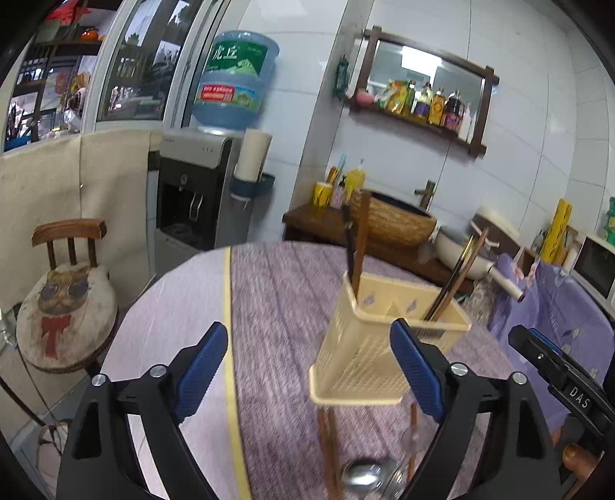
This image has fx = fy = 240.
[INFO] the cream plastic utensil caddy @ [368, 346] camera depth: 0.198 metres
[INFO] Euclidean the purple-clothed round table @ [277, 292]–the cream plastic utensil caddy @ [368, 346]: 0.259 metres
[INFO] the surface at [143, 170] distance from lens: 0.685 metres
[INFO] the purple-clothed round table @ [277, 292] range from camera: 0.430 metres
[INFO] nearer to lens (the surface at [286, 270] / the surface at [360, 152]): the surface at [286, 270]
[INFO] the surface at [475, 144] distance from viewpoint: 0.852 metres
